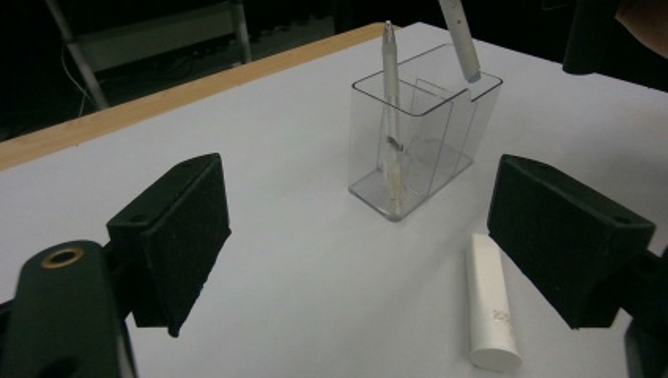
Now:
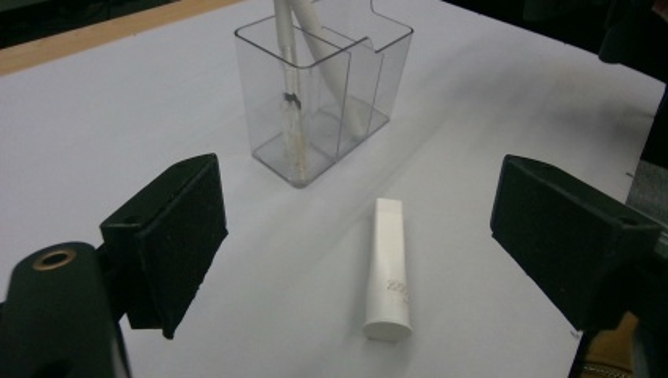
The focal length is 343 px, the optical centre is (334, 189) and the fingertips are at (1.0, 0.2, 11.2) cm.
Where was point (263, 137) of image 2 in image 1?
[359, 175]
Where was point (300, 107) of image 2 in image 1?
[401, 149]
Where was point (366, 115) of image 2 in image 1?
[455, 157]
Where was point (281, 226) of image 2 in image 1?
[379, 255]
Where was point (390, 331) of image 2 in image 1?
[498, 360]
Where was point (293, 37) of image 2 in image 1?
[398, 88]
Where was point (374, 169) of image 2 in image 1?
[462, 207]
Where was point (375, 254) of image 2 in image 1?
[477, 285]
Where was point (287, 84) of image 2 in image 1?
[390, 128]
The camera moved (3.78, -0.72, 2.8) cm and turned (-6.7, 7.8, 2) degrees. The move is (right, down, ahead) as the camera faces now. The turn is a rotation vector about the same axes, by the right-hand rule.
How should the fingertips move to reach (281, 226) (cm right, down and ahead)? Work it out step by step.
Match in image 1: (379, 255)
Lens distortion: small
Without the rotation = (379, 255) rotated by (6.7, -7.8, -2) degrees = (333, 213)
Shift in x = 333 - 281 = 52 px
Pixels from centre = 333 - 334 = -1 px
Depth = (focal length * move right - pixels from centre * move ahead) / shift = (343 * 3.78 - (-1) * 2.8) / 52 = (1296.54 - (-2.8)) / 52 = 1299.34 / 52 = 25.0 cm
Right of the camera = (x - centre x) * depth / focal length = (281 - 334) * 25.0 / 343 = -3.9 cm
Down from the camera = (y - centre y) * depth / focal length = (226 - 189) * 25.0 / 343 = 2.7 cm
From the fingertips = (right, down, depth) - fingertips = (-3.9, 2.7, 25.0) - (1.0, 0.2, 11.2) = (-4.9, 2.5, 13.8) cm
If I closed now, would that point be between the fingertips? no
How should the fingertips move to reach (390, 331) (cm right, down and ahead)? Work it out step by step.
Match in image 1: (498, 360)
Lens distortion: small
Without the rotation = (498, 360) rotated by (6.7, -7.8, -2) degrees = (442, 301)
Shift in x = 442 - 390 = 52 px
Pixels from centre = 442 - 334 = 108 px
Depth = (focal length * move right - pixels from centre * move ahead) / shift = (343 * 3.78 - 108 * 2.8) / 52 = (1296.54 - 302.4) / 52 = 994.14 / 52 = 19.1 cm
Right of the camera = (x - centre x) * depth / focal length = (390 - 334) * 19.1 / 343 = 3.1 cm
Down from the camera = (y - centre y) * depth / focal length = (331 - 189) * 19.1 / 343 = 7.9 cm
From the fingertips = (right, down, depth) - fingertips = (3.1, 7.9, 19.1) - (1.0, 0.2, 11.2) = (2.1, 7.7, 7.9) cm
If I closed now, would that point be between the fingertips? no
